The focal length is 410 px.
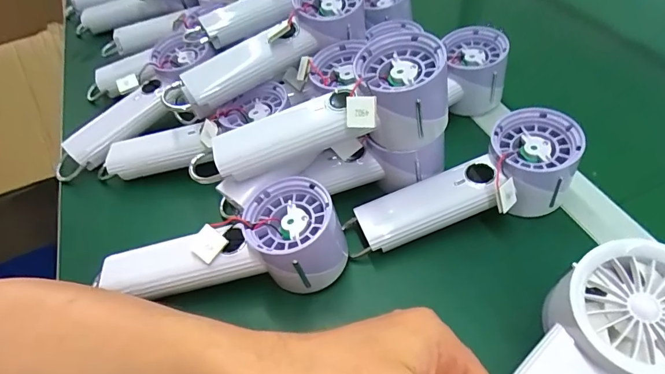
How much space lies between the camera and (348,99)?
0.27m

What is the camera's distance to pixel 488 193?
1.002 ft

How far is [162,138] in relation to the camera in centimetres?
38.2

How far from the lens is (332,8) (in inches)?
14.34

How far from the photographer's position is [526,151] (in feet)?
1.03

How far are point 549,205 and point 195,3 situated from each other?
45.2 cm

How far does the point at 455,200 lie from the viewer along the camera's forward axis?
307 millimetres

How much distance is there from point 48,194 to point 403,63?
27.34 inches

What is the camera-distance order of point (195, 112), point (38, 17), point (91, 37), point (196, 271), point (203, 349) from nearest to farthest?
point (203, 349) < point (196, 271) < point (195, 112) < point (91, 37) < point (38, 17)

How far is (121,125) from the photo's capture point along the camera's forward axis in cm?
40.3

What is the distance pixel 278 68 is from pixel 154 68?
0.466 feet

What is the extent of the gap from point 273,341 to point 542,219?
0.775 feet

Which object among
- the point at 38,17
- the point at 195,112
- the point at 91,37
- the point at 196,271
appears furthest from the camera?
the point at 38,17

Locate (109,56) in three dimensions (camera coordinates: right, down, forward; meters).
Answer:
(-0.273, -0.160, 0.507)

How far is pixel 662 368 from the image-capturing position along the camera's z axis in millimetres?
178

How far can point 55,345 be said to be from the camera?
0.22 meters

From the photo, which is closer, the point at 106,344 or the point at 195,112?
the point at 106,344

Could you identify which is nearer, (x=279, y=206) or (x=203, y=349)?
(x=203, y=349)

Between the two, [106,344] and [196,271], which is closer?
[106,344]

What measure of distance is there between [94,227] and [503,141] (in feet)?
1.29

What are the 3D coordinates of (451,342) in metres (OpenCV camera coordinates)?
(0.060, 0.077, 0.207)

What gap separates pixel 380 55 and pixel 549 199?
16.7cm

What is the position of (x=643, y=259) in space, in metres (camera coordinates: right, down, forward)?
(0.150, 0.035, 0.199)
